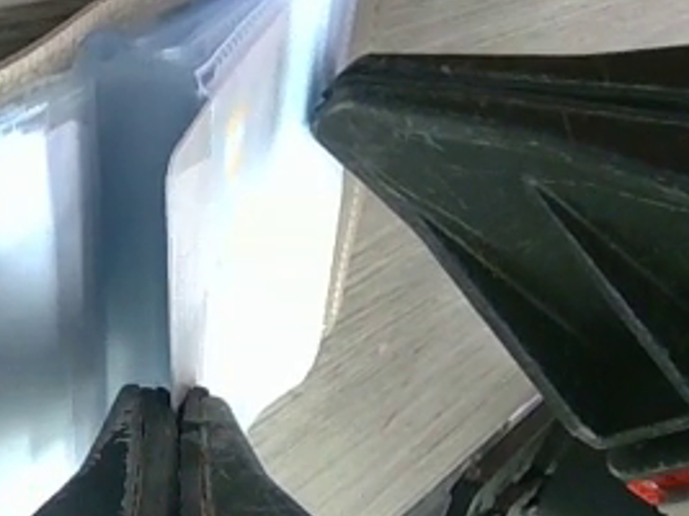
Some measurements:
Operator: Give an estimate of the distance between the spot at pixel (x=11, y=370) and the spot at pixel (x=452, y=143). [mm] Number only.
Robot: 78
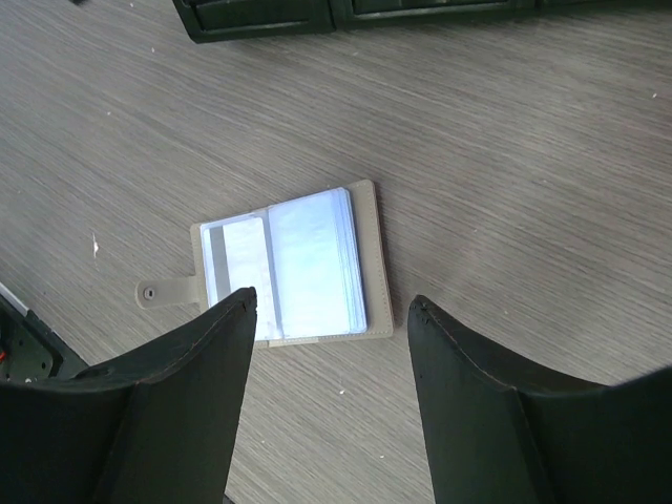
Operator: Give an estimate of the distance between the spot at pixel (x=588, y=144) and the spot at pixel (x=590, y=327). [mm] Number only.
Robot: 105
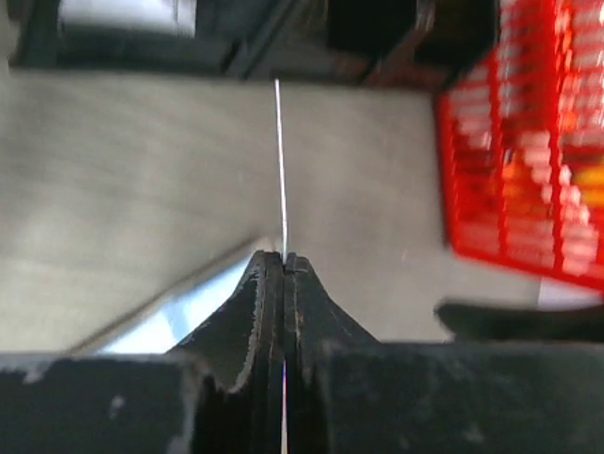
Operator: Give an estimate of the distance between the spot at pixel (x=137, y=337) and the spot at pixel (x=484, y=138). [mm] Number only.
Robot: 347
